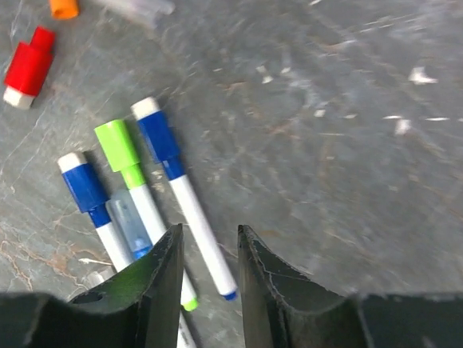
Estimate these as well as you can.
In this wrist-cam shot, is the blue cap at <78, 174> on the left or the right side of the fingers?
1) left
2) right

1

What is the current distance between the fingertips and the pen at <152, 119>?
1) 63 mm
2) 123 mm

1

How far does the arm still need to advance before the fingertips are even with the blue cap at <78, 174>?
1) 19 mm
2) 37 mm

2

